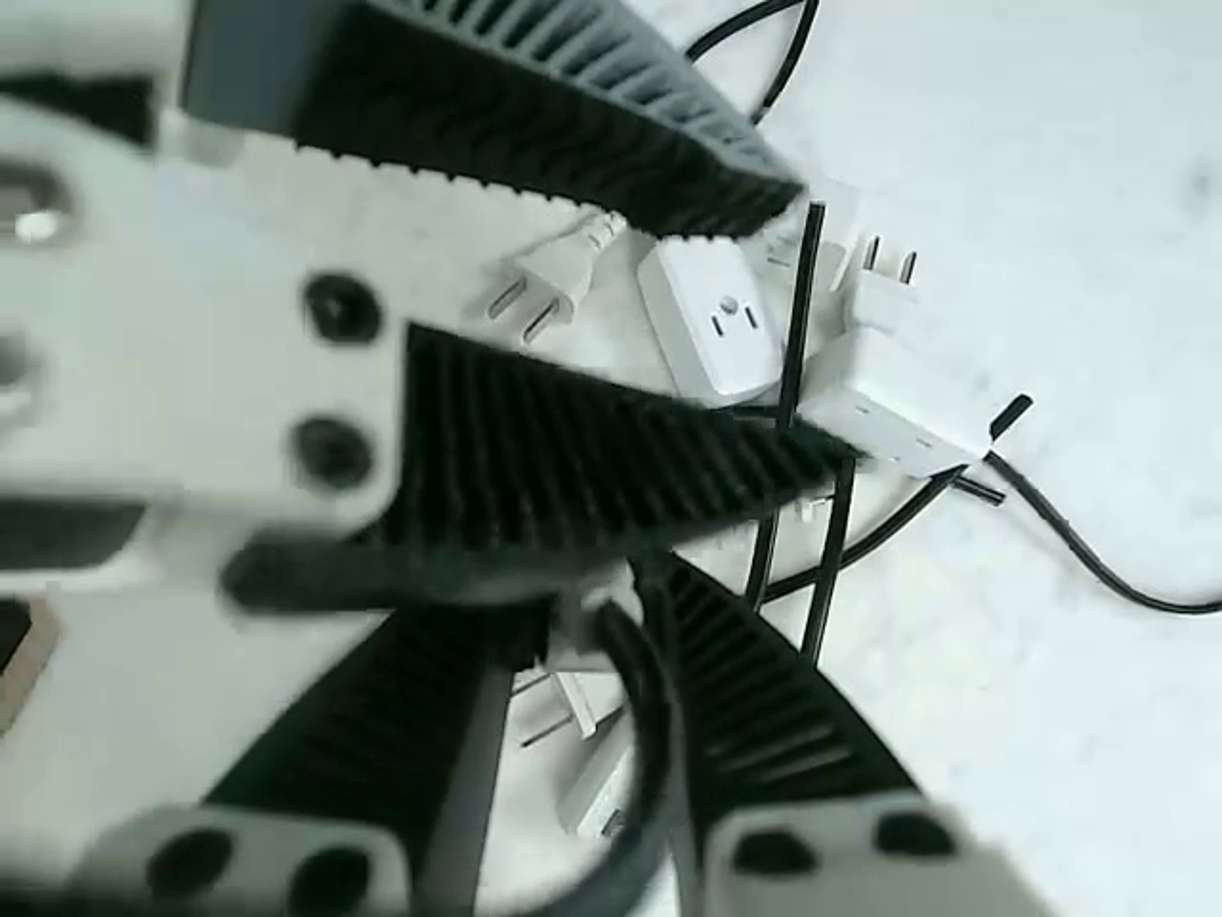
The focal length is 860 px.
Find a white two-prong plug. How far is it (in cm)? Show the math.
Position in the image: (554, 276)
Edge pixels: (527, 254), (588, 289)
Span in pixels = √((588 - 527)² + (289 - 254)²) = 70 px
Real span ≈ 2.2 cm
Depth = focal length · real span / span in pixels = 860 · 2.2 / 70 = 27.0 cm
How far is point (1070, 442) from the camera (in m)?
0.28
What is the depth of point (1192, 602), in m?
0.28
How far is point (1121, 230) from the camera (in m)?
0.32
